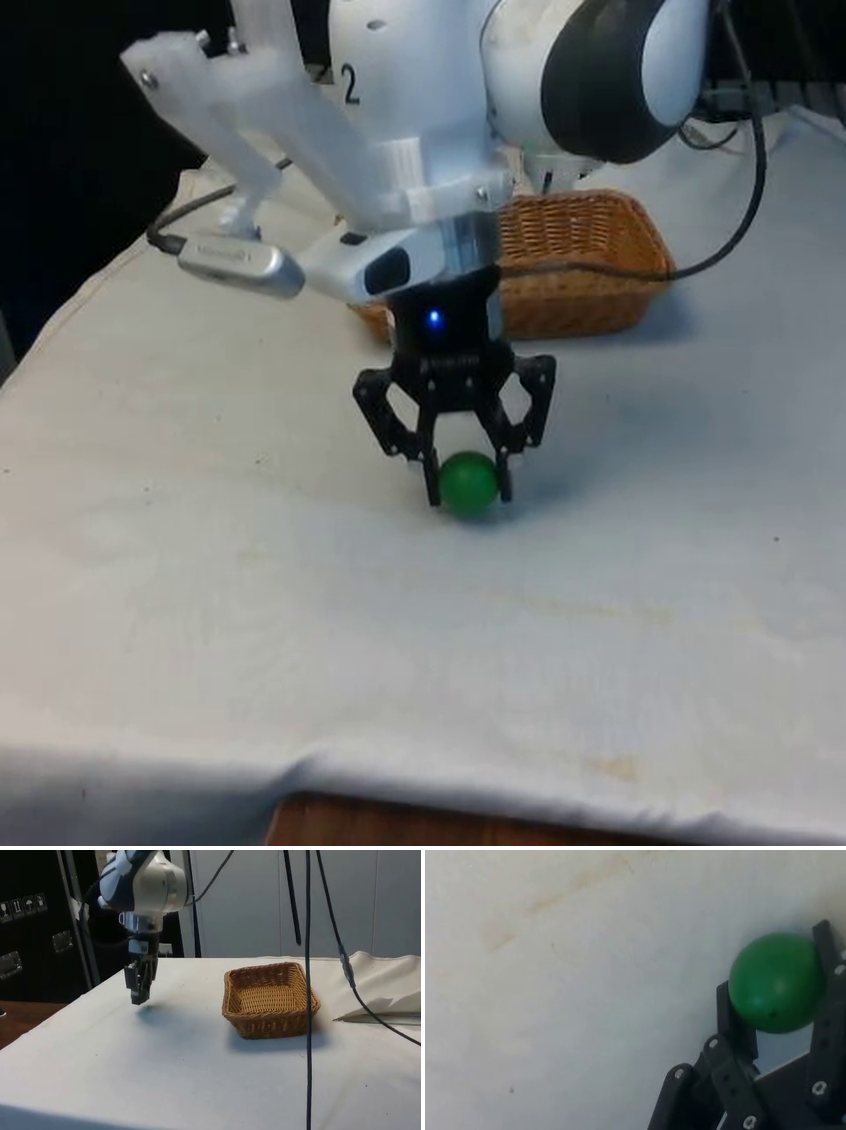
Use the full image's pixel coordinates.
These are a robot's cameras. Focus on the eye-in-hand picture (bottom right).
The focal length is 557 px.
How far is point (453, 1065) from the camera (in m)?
0.366
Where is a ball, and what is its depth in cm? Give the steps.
Pixel: (775, 983)
Edges: (777, 932), (777, 1033)
Apparent size = 1033 - 932 = 101 px
Real size ≈ 4.2 cm
Depth = focal length * real size / apparent size = 557 * 4.2 / 101 = 23.2 cm
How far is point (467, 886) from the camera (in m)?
0.277
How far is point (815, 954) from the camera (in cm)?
22.5
